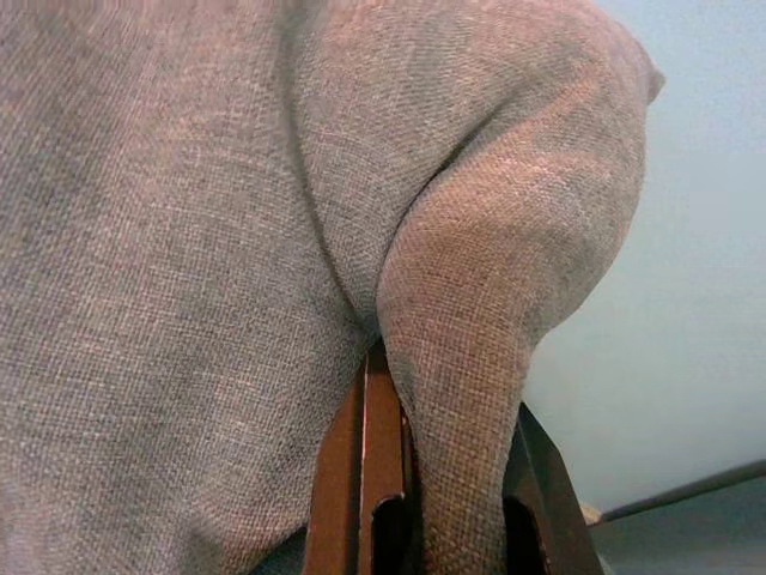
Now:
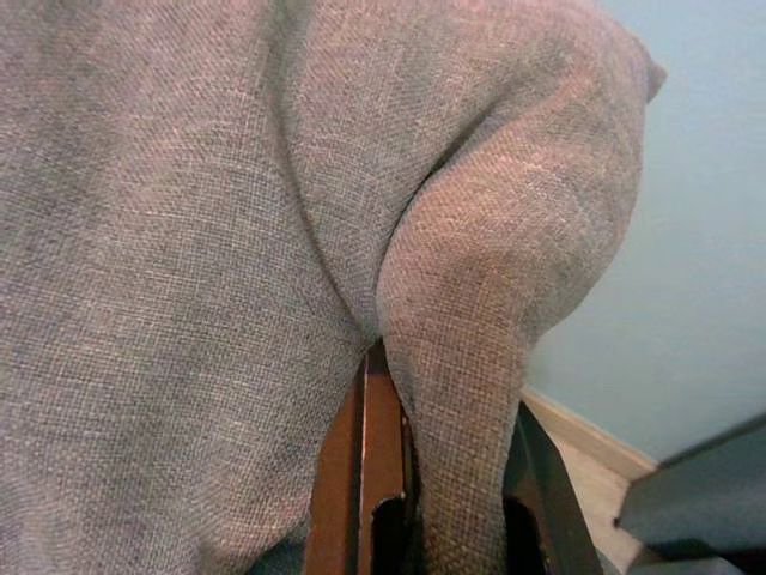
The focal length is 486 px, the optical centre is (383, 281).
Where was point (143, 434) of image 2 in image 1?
moved
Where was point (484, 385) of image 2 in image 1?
moved
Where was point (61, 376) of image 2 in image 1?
moved
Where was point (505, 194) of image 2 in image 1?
moved
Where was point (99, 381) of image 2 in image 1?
moved
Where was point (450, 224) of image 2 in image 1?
moved
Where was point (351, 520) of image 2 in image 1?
on the gripper
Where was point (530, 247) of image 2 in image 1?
moved
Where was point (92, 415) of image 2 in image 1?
moved
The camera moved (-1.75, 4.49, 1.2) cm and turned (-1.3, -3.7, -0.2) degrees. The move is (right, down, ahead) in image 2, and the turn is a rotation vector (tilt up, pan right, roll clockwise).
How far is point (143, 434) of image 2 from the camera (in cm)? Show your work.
Same point in image 1: it moved, so can't triangulate
Depth ≈ 8.8 cm
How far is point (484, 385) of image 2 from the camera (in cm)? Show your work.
Same point in image 1: it moved, so can't triangulate
Depth ≈ 6.6 cm
